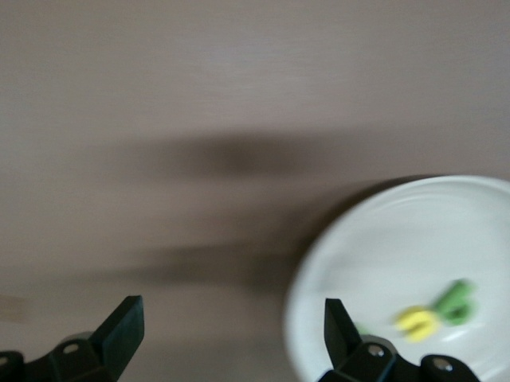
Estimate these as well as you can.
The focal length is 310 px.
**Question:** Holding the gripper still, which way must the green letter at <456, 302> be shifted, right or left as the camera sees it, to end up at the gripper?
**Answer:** left

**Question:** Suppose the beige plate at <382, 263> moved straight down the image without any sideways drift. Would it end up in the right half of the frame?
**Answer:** yes

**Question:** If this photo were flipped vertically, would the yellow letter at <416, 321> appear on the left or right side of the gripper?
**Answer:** right

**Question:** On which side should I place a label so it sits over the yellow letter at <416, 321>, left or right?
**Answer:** right

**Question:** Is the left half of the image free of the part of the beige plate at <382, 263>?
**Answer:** yes

